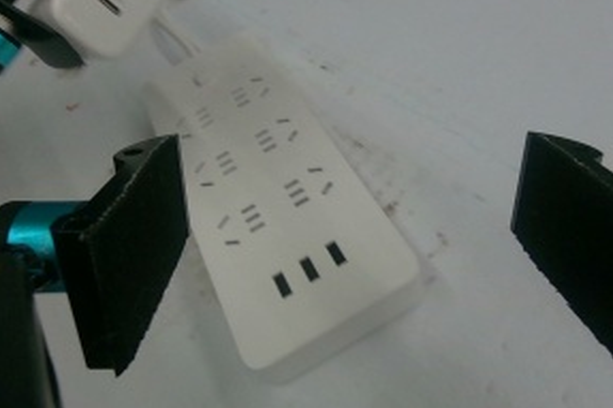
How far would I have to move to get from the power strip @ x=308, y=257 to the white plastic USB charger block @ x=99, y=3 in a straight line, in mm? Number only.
130
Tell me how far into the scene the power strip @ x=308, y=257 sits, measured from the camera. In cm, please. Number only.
21
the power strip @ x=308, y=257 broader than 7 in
no
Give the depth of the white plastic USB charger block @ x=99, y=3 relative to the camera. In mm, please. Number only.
154
